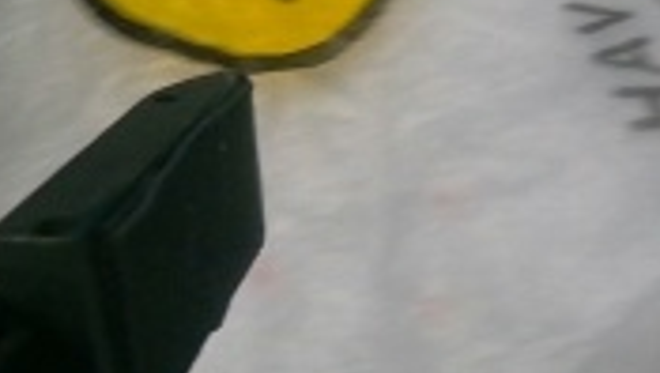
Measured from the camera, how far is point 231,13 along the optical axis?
21.1 cm

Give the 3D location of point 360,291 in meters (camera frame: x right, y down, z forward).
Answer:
(0.006, 0.019, 0.156)

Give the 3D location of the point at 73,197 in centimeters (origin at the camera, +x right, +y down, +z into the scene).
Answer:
(-2.1, 0.1, 7.5)

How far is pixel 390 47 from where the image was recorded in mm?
192

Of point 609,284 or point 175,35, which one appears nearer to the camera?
point 609,284

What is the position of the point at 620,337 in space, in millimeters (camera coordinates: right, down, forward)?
(51, 27, 141)

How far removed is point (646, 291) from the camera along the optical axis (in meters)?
0.14

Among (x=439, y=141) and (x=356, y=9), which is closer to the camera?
(x=439, y=141)

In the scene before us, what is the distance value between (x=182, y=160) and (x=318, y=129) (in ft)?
0.33

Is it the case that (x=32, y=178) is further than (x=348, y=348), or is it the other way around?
(x=32, y=178)

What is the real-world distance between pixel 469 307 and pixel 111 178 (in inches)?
3.43

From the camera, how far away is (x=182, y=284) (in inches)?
3.24

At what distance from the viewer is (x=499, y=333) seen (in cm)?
14.5

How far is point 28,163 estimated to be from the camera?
19.9 cm

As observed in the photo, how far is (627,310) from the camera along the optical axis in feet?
0.47

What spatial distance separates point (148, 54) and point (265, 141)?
0.147 feet

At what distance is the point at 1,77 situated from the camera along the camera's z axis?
0.713ft

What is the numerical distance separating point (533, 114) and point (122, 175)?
4.41 inches

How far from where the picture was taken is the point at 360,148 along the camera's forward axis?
176mm

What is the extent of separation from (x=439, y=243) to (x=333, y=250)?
0.02 m

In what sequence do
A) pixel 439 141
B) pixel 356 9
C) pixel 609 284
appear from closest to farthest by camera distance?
pixel 609 284, pixel 439 141, pixel 356 9

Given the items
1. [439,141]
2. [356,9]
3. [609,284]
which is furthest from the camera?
[356,9]
